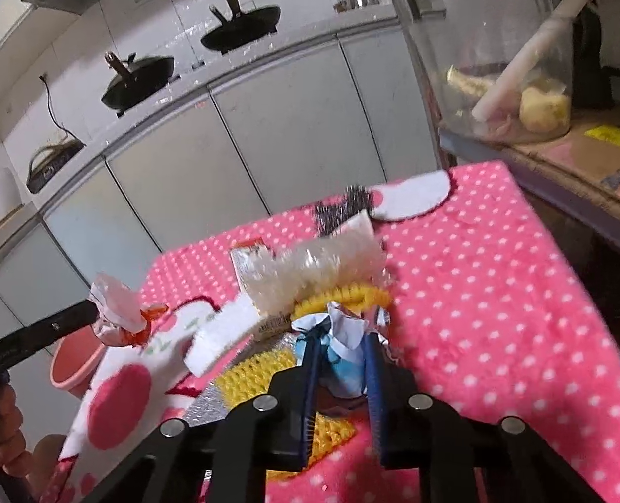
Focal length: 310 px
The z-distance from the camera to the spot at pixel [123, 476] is 46 millimeters.
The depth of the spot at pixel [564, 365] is 122 millimeters.
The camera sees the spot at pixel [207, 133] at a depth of 812 millimeters.
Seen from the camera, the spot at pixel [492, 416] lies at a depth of 127 millimeters.
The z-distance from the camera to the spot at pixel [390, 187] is 343 millimeters.
